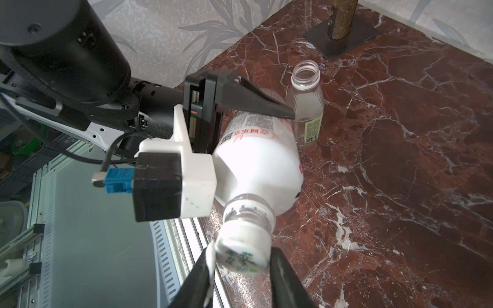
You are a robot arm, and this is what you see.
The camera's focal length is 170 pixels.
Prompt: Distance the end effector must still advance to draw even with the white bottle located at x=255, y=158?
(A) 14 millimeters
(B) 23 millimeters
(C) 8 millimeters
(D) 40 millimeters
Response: D

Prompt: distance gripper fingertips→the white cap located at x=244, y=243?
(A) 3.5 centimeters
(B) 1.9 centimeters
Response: B

